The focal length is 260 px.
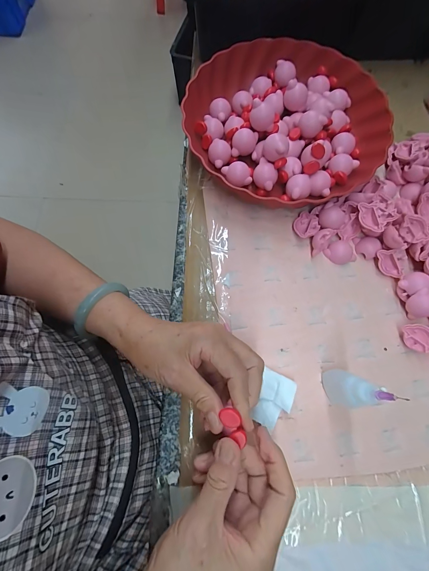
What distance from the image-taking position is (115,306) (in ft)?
0.849

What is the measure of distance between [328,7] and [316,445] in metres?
0.543

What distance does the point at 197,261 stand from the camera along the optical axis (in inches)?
12.31

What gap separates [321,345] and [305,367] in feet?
0.100

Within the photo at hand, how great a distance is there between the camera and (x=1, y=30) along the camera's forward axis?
165.3cm

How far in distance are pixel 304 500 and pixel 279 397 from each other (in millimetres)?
92

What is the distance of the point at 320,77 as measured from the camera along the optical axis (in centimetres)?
36.3

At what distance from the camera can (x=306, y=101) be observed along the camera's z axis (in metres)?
0.340

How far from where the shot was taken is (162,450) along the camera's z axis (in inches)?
10.26

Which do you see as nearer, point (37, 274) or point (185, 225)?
point (37, 274)

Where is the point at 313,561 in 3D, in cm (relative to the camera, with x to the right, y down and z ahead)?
(8.6, 24.0, 22.8)

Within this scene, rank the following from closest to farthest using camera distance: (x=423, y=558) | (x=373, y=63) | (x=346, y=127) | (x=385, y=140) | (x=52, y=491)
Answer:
1. (x=52, y=491)
2. (x=423, y=558)
3. (x=385, y=140)
4. (x=346, y=127)
5. (x=373, y=63)

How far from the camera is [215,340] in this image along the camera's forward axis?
21.6cm

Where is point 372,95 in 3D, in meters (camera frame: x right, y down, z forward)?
(0.205, -0.246, 0.340)

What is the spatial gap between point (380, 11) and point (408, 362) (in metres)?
0.471

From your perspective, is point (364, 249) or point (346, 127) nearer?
point (364, 249)

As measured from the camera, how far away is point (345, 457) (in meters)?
0.254

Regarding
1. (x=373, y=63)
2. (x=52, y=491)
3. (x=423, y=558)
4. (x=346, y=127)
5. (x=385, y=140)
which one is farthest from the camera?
(x=373, y=63)

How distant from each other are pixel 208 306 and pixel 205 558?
0.197m

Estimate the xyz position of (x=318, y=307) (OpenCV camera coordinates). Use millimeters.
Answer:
(118, 25, 297)

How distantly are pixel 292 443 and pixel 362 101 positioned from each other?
428 millimetres

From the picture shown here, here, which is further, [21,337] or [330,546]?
[330,546]

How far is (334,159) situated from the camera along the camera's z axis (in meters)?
0.329
